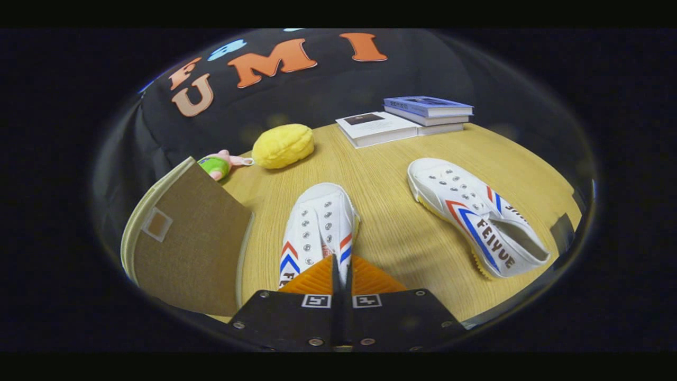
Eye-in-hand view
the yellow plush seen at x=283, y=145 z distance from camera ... 33.7 centimetres.
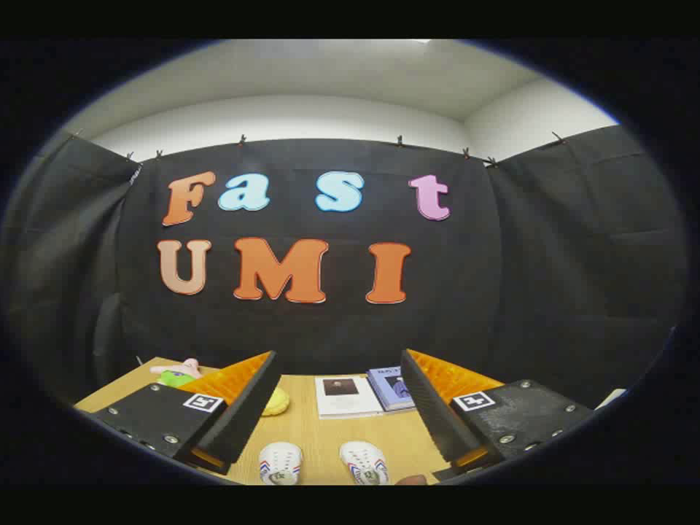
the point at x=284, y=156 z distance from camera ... 102.2 centimetres.
